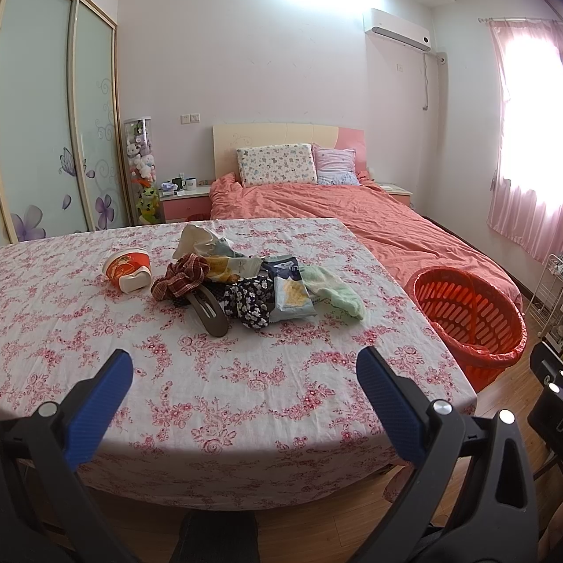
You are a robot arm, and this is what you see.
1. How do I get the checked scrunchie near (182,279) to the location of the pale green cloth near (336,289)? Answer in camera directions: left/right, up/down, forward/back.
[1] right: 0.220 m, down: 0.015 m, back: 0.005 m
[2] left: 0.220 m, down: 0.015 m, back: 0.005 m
1
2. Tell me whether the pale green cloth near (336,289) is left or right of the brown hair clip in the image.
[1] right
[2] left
1
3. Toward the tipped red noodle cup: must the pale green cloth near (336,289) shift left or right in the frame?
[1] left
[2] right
1
